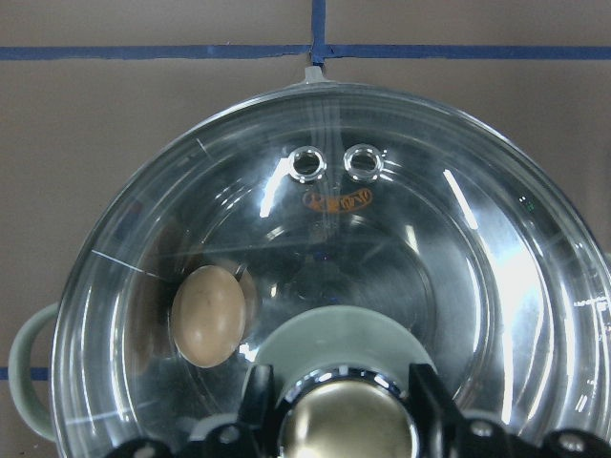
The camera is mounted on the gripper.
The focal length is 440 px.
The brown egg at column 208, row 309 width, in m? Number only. 0.041
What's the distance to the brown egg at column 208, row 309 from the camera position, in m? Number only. 0.249
